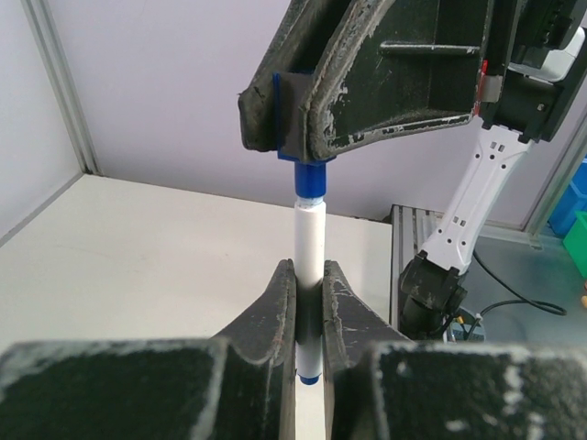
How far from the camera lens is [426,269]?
1.762 ft

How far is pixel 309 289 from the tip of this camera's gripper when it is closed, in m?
0.040

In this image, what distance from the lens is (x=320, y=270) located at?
120mm

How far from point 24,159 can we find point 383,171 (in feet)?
2.379

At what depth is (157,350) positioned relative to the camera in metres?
0.035

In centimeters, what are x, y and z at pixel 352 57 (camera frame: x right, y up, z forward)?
(1.4, 3.8, 9.1)

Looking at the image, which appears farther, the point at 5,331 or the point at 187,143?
the point at 187,143

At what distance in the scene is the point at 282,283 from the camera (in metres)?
0.114

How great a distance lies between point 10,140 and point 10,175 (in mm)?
66

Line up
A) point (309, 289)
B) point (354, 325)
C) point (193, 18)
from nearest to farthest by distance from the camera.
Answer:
point (354, 325)
point (309, 289)
point (193, 18)

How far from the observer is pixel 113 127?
90.6 centimetres

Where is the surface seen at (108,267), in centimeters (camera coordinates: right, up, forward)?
(-32.7, -8.4, 71.7)

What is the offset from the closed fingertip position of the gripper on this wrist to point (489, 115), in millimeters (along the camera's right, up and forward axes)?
(233, 146, 318)

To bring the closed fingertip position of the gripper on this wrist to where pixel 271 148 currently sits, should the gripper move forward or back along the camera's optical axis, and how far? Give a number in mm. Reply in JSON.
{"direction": "back", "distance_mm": 47}

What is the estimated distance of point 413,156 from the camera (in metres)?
0.801

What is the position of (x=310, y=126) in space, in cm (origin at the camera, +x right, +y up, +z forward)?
(0.4, 2.1, 8.9)

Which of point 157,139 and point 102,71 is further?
point 157,139

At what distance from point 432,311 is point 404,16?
507 mm

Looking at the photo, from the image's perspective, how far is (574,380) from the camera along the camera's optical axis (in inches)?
1.26

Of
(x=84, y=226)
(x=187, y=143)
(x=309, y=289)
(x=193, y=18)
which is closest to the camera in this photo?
(x=309, y=289)

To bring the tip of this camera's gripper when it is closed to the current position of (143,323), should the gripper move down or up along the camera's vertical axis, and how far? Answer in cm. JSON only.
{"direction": "down", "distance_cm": 14.3}

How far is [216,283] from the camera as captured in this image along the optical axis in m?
0.693

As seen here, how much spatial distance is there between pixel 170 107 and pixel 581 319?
0.885 meters

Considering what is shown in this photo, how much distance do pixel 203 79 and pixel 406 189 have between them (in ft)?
1.577

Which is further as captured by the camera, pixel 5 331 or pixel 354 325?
pixel 5 331

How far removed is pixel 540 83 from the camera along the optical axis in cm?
42.0

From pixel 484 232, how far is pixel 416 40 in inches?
31.91
